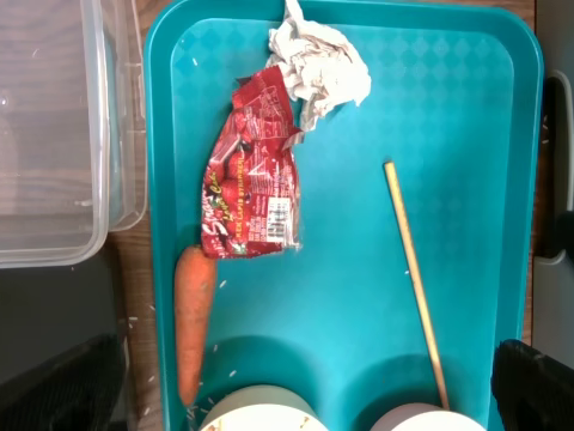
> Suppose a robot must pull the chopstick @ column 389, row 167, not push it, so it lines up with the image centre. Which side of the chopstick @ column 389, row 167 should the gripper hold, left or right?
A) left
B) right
A)
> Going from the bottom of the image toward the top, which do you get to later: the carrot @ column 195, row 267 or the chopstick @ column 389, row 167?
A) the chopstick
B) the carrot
A)
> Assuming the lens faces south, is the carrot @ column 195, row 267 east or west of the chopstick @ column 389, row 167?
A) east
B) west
A)
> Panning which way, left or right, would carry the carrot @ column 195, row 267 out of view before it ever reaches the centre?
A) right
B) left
A)
